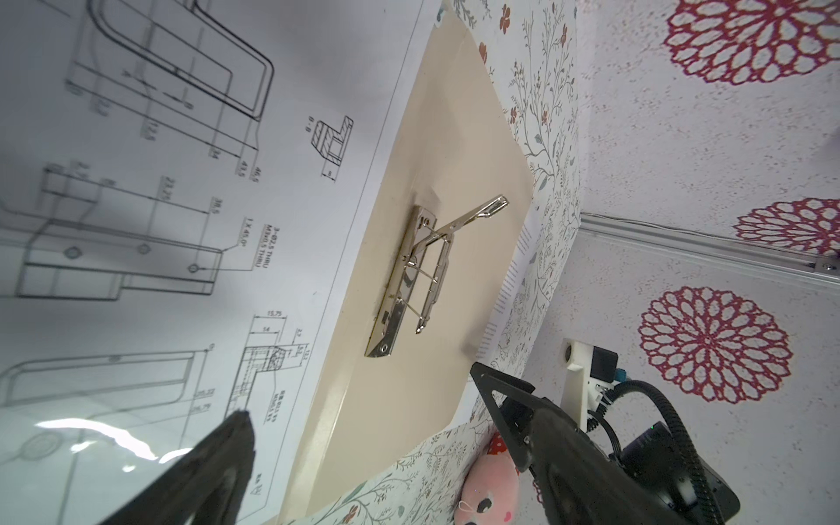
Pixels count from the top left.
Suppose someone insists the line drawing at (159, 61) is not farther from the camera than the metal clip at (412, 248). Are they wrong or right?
right
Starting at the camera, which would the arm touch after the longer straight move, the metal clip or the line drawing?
the metal clip
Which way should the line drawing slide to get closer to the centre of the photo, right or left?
right
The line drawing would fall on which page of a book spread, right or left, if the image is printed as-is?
left
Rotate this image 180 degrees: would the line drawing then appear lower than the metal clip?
yes
